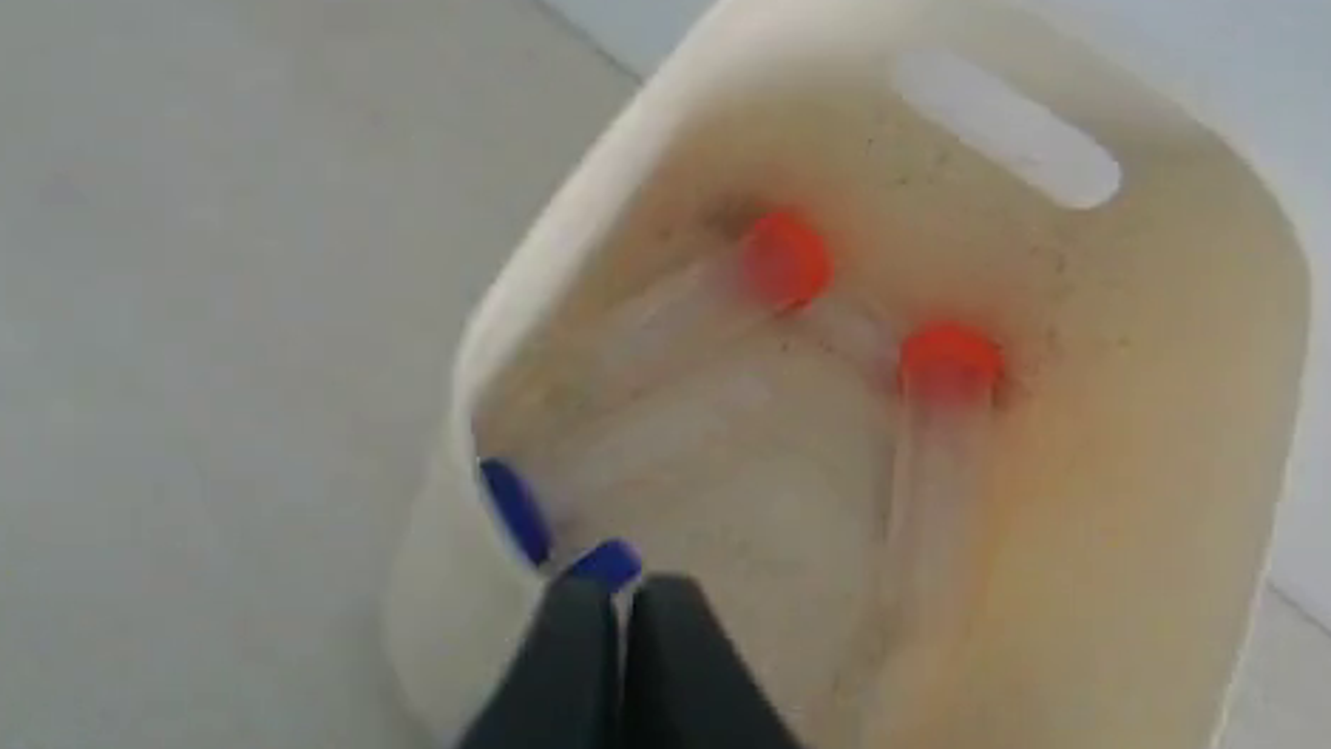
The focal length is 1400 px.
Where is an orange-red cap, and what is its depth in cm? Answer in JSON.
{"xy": [784, 251], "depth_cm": 48.9}
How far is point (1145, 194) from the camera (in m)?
0.42
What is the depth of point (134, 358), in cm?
40.8
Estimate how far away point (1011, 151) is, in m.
0.44
